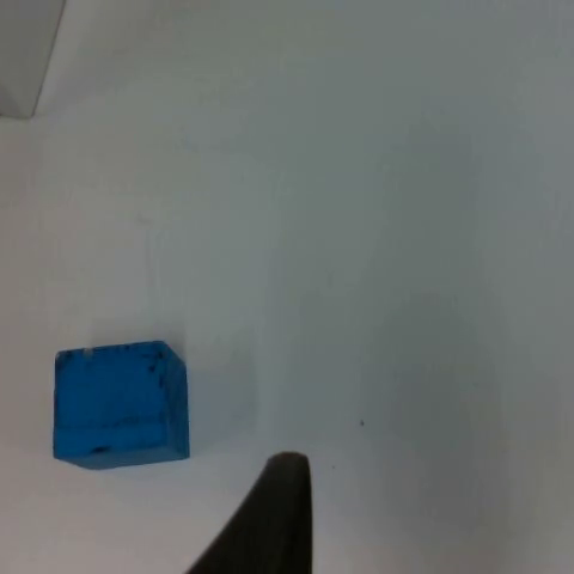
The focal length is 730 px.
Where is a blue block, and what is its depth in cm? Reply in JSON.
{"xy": [120, 394], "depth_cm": 33.1}
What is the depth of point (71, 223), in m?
0.41
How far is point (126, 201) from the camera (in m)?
0.42
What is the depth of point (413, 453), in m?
0.37
